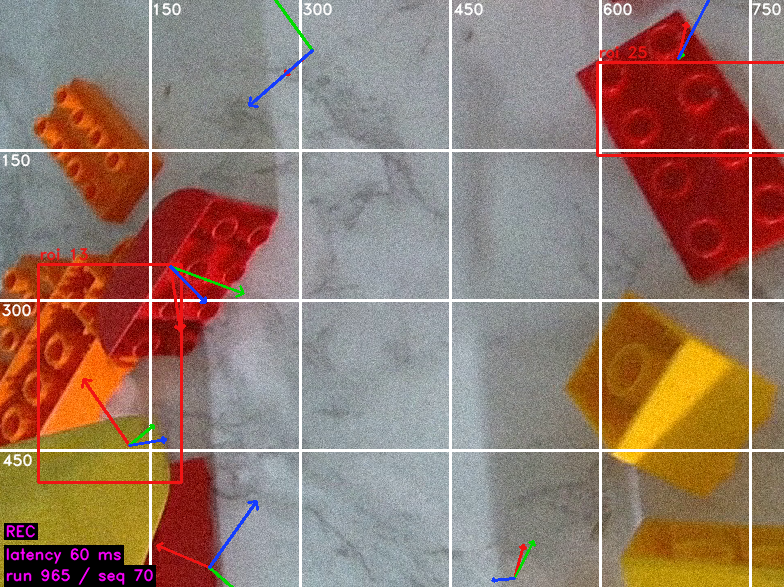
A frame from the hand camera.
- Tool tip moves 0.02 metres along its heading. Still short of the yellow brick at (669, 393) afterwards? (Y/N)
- Y.
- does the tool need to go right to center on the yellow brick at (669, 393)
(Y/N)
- Y.
